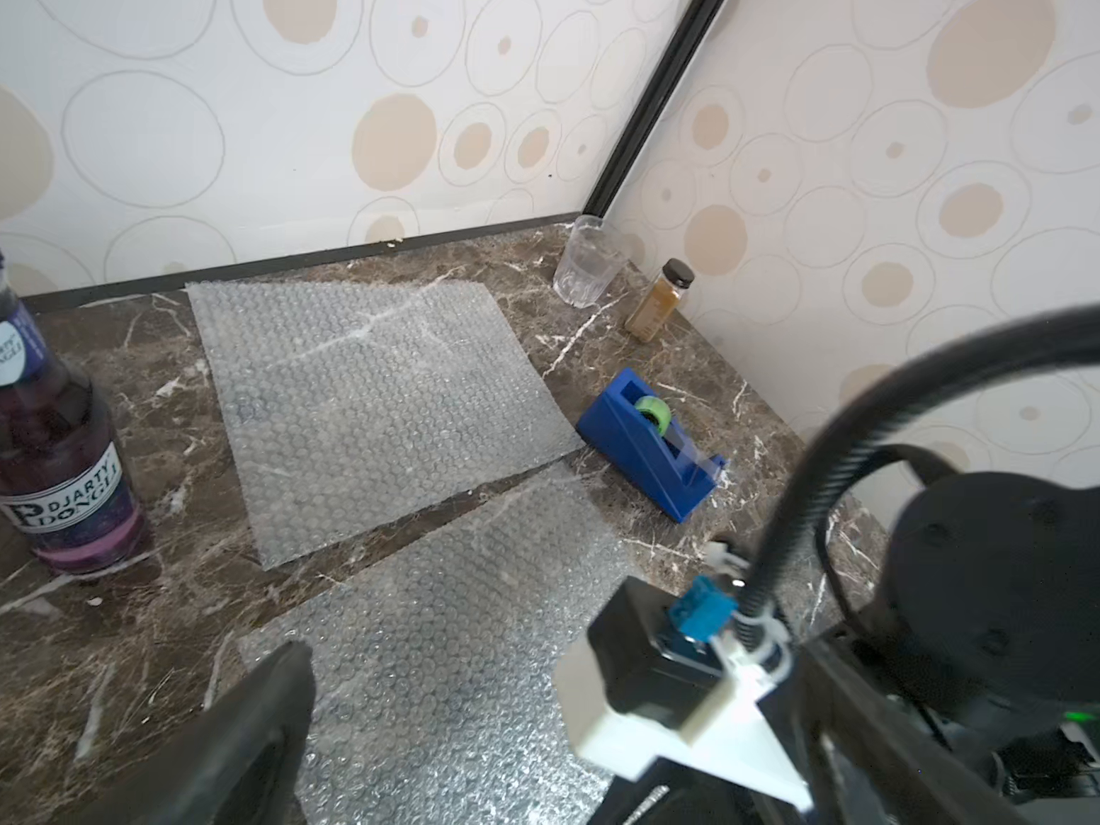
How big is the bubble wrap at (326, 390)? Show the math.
Real size: about 30.2 cm
Opposite edges: (226, 428), (506, 323)
Size in the image = sqrt((506 - 226)^2 + (428 - 323)^2) = 299 px
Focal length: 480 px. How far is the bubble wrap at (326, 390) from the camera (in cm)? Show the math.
Depth = focal length * real size / size in the image = 480 * 30.2 / 299 = 48.5 cm
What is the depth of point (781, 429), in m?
0.72
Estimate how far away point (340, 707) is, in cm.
30.2
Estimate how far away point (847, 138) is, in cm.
63.2
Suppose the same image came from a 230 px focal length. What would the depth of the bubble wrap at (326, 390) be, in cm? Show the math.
Depth = focal length * real size / size in the image = 230 * 30.2 / 299 = 23.2 cm
